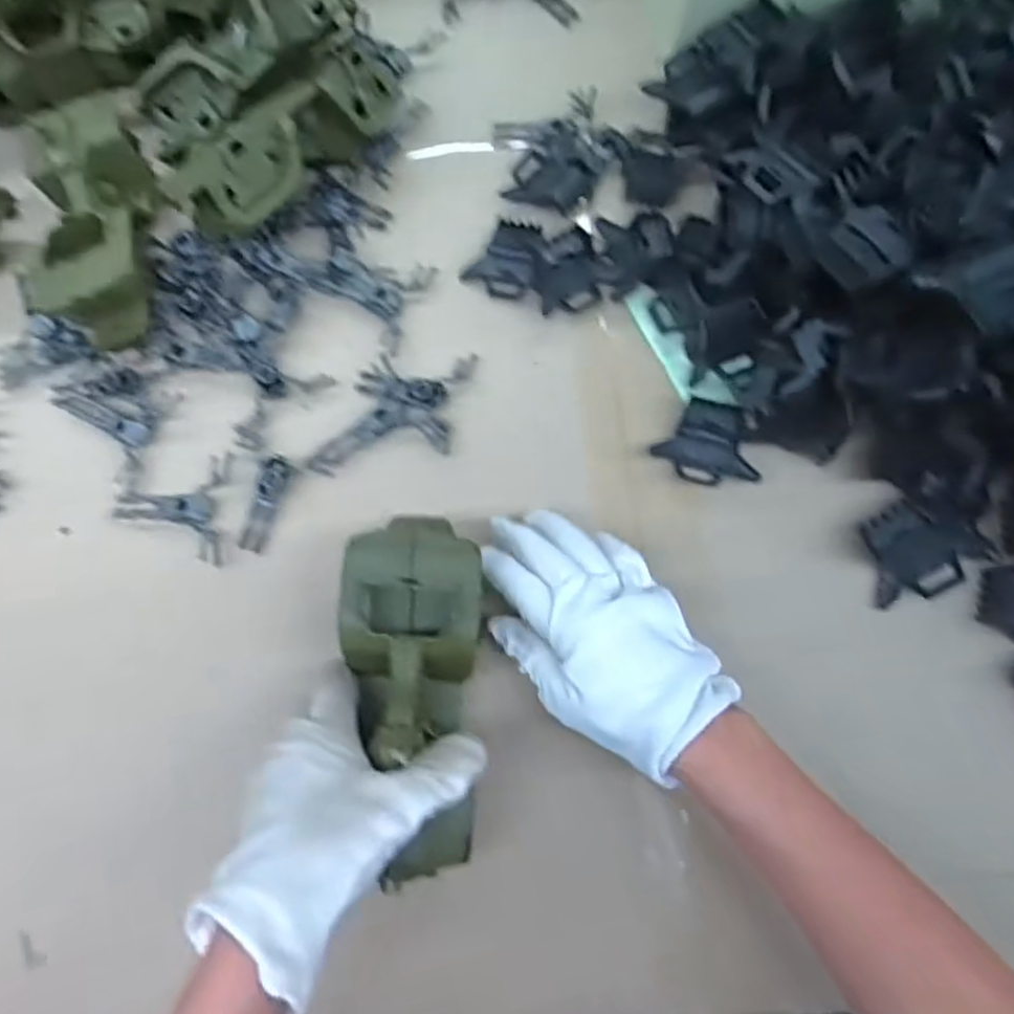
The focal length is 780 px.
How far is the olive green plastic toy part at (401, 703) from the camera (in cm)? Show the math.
Edge pixels: (408, 515), (408, 882)
True size ≈ 20.4 cm
Size in pixels = 882 - 515 = 367 px
Distance = focal length · true size / size in pixels = 780 · 20.4 / 367 = 43.4 cm
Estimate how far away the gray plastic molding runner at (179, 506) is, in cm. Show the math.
Edge pixels: (112, 510), (217, 510)
True size ≈ 6.9 cm
Size in pixels = 217 - 112 = 105 px
Distance = focal length · true size / size in pixels = 780 · 6.9 / 105 = 51.3 cm
